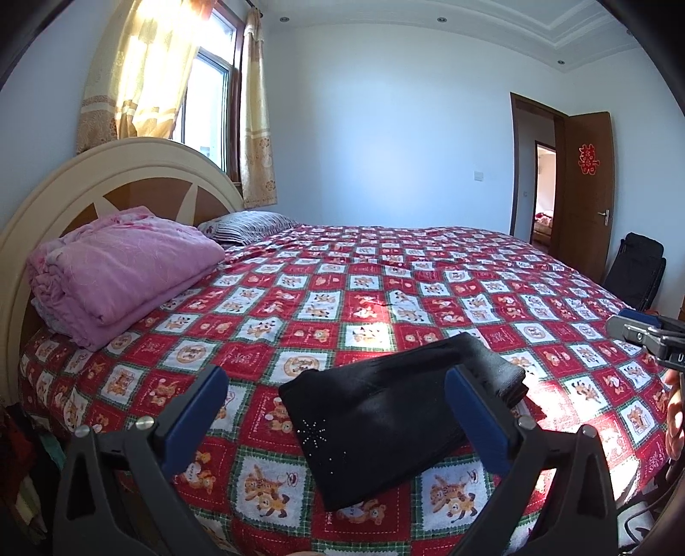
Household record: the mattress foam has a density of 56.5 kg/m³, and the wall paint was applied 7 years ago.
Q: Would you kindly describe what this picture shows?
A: A bright bedroom with a large bed under a red patchwork-patterned cover, on which lie a folded black cloth, a folded pink quilt and a striped pillow, with a curtained window and an open brown door beyond.
Q: How far away does the spot at x=421, y=138 sit from the point where this was shot?
A: 2.02 m
Q: how far away is the red patchwork bed at pixel x=428, y=273 from the camera in this shot
A: 0.75 m
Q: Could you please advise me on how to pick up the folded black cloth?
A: Grip it gently by a folded edge and lift it slowly so that it stays folded.
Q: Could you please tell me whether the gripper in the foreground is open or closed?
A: It is open.
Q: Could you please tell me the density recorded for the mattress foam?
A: The mattress foam's recorded density is 56.5 kg/m³.
